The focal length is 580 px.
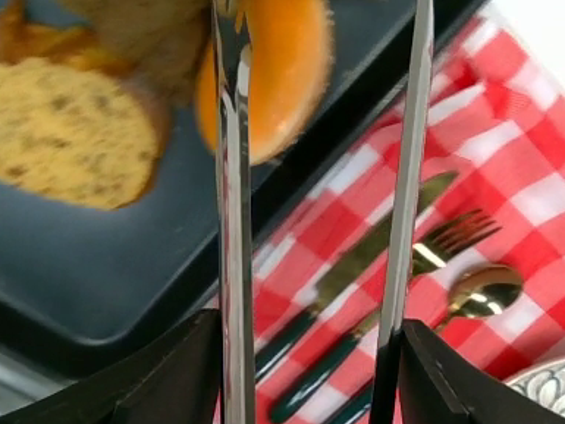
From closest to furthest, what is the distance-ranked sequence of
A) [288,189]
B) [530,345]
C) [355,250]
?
[288,189], [355,250], [530,345]

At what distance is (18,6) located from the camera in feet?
0.88

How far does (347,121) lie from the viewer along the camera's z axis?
0.29 meters

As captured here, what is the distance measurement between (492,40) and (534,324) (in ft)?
0.61

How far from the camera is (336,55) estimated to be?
0.949 feet

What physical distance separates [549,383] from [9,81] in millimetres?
361

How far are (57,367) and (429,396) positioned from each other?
0.28 m

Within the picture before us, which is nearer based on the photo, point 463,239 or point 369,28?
point 369,28

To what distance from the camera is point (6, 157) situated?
271 millimetres

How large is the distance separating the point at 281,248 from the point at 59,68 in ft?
0.45

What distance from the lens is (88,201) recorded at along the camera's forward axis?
281 millimetres

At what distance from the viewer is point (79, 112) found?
0.27 meters

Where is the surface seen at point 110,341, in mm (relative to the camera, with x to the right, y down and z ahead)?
(-100, 76, 340)

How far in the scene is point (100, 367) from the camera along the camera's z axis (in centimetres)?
33.5

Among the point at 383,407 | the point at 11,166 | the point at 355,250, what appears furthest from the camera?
the point at 355,250

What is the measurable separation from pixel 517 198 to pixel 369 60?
11.5cm

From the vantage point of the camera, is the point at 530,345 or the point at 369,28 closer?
the point at 369,28

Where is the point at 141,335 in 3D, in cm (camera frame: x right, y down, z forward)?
(-8.1, 7.1, 33.5)

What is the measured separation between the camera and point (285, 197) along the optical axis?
305 mm

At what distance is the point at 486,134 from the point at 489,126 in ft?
0.06

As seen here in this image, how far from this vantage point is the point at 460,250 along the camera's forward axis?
330 millimetres

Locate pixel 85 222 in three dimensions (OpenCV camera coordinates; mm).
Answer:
(-103, 6, 313)

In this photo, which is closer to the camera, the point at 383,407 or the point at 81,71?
the point at 383,407
